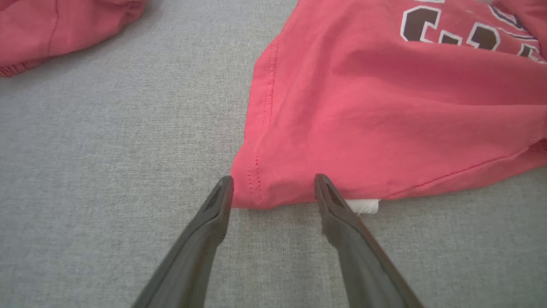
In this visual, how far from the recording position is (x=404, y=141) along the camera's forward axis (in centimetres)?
12.4

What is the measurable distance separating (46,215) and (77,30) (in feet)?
0.484

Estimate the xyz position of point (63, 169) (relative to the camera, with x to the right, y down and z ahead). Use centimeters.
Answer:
(-13.3, 0.4, 12.7)

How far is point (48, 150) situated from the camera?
13.2 centimetres

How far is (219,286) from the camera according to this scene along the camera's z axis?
0.108 meters

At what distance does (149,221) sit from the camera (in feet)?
0.385

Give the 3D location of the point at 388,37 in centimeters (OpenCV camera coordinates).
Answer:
(7.5, -8.1, 13.2)

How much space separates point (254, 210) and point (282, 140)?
0.145 ft

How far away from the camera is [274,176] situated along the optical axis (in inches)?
4.39

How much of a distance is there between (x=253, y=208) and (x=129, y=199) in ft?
0.240

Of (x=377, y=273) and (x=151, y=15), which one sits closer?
(x=377, y=273)

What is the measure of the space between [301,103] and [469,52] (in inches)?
4.62

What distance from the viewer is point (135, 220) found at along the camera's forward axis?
117 mm

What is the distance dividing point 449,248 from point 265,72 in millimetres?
170

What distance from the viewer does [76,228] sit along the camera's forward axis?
4.47 inches

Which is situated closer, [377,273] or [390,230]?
[377,273]

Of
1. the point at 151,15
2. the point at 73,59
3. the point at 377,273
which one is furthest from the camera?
the point at 151,15

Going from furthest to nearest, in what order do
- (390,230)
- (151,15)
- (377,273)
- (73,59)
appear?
(151,15) → (73,59) → (390,230) → (377,273)

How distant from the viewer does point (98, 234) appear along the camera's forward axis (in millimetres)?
113

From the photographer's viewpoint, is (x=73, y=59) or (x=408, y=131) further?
(x=73, y=59)

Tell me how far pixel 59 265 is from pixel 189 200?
0.250 ft

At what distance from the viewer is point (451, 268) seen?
0.118 meters

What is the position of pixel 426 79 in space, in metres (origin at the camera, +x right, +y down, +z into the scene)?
(0.104, -0.056, 0.138)
